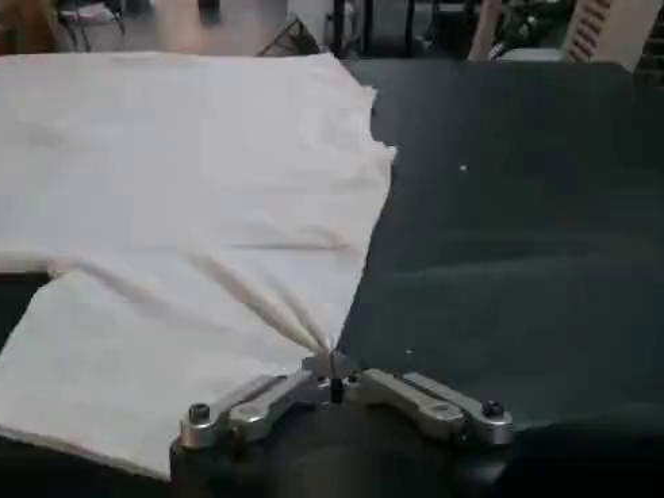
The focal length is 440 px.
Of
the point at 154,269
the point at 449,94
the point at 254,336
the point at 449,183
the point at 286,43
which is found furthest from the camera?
the point at 286,43

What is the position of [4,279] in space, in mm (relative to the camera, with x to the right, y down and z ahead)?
(-221, 20, 283)

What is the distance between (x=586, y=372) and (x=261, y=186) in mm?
265

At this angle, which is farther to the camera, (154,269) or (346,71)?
(346,71)

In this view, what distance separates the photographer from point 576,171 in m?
0.41

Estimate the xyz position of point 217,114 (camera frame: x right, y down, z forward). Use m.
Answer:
(-0.129, -0.150, 0.487)

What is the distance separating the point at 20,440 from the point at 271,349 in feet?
0.42

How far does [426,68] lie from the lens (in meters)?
0.63

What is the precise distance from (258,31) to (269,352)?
431.8 centimetres

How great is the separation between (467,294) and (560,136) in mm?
281

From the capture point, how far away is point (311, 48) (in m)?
3.45

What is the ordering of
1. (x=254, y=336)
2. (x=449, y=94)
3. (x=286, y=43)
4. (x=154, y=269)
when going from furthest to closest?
(x=286, y=43), (x=449, y=94), (x=154, y=269), (x=254, y=336)

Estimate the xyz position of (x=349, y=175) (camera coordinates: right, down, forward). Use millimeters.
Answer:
(15, -64, 387)

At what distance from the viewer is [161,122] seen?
1.542 feet

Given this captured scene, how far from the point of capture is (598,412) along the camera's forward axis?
0.724ft

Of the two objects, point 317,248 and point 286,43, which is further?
point 286,43

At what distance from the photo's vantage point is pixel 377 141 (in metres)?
0.45

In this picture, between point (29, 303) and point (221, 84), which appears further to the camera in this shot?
point (221, 84)

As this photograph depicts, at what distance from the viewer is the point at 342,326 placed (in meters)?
0.26

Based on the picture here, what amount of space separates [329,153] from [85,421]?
29.8 centimetres

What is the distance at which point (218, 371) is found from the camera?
22.8 cm

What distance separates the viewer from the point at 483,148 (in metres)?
0.45

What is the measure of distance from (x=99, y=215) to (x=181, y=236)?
7.7 centimetres
